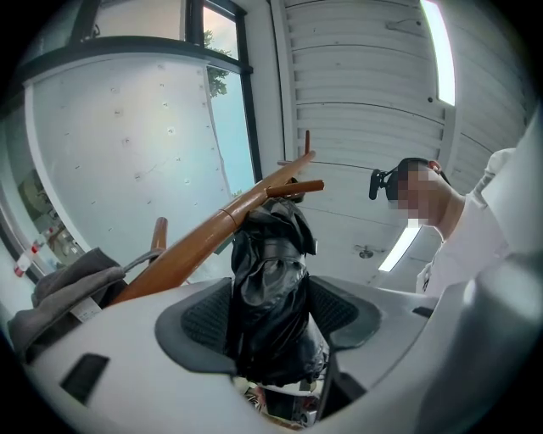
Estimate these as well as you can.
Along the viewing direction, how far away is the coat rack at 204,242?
~0.11 m.
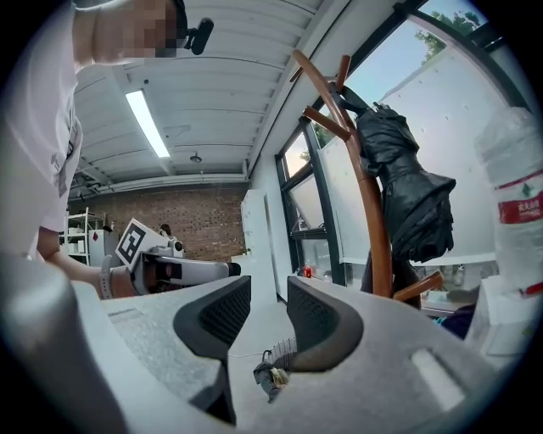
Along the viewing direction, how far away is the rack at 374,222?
~0.16 m.
